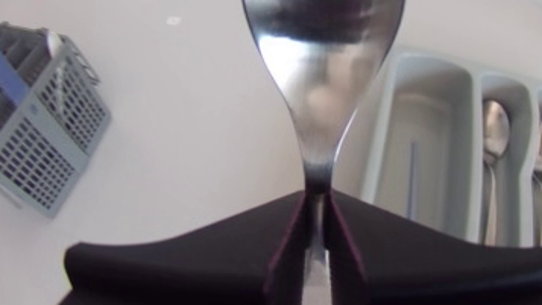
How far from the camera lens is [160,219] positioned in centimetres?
30.5

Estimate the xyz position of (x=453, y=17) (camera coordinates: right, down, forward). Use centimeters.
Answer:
(25.4, -18.8, 41.0)

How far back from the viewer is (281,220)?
0.071 metres

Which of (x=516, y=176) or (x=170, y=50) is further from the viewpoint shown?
(x=170, y=50)

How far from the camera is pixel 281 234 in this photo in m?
0.064

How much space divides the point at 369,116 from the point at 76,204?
1.045ft

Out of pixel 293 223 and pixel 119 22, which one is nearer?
pixel 293 223

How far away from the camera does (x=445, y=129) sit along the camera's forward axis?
0.316 meters

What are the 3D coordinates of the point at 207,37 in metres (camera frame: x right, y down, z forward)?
(-0.086, -0.147, 0.426)

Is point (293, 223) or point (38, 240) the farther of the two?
point (38, 240)

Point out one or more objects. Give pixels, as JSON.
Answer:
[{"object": "basket", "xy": [23, 117]}, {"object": "large metal spoon", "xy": [316, 3]}]

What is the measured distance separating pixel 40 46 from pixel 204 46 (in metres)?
0.206

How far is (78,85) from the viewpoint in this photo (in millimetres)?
298

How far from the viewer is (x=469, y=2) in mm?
428

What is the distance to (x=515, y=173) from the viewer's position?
26.2 centimetres

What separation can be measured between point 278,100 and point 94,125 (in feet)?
0.659

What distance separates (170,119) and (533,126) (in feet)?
1.199

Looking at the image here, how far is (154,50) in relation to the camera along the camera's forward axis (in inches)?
16.70
